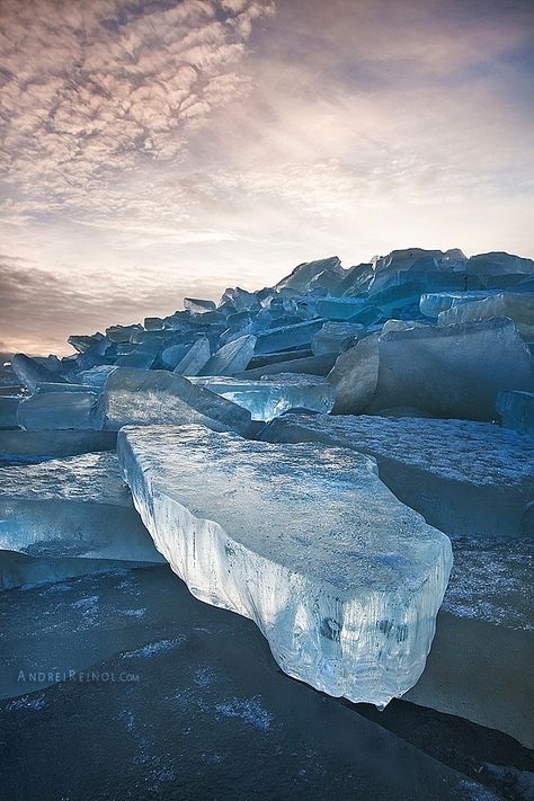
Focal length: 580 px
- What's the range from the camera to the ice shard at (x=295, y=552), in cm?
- 108.9 cm.
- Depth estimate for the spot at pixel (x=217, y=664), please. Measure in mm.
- 1268 mm.
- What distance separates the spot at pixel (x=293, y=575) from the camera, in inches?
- 40.3 in.
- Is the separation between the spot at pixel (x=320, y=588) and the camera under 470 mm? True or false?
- False.
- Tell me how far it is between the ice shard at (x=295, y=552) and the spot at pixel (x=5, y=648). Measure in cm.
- 76.0 cm.
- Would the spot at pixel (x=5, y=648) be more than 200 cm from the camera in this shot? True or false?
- False.
